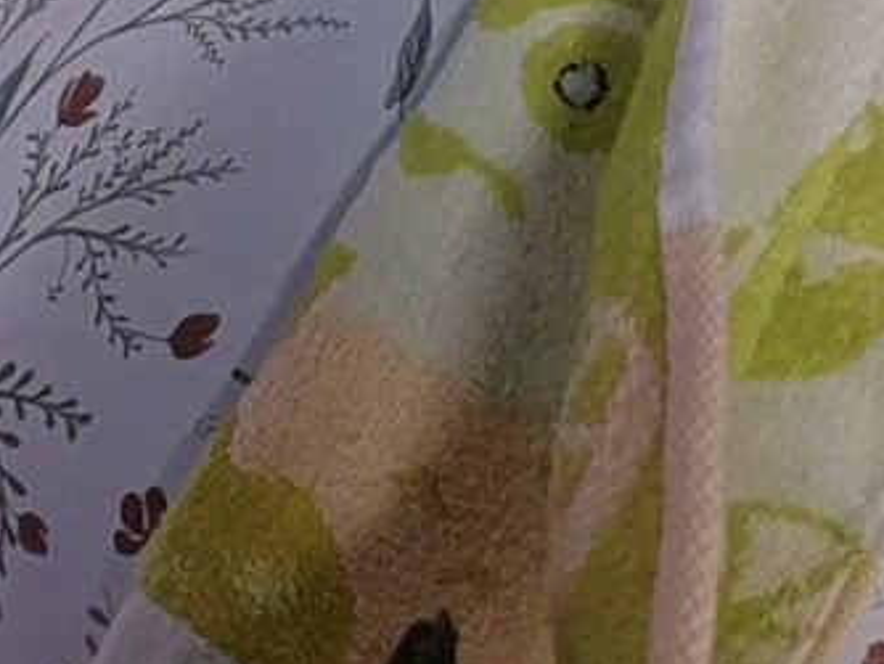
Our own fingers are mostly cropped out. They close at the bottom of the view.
remaining gripper advance to the towel at x=620, y=376 - 0.04 meters
the towel at x=620, y=376 L-R distance from jaws - Right 0.01 meters
Image up/down needed from the tool axis for the towel at x=620, y=376 - Up
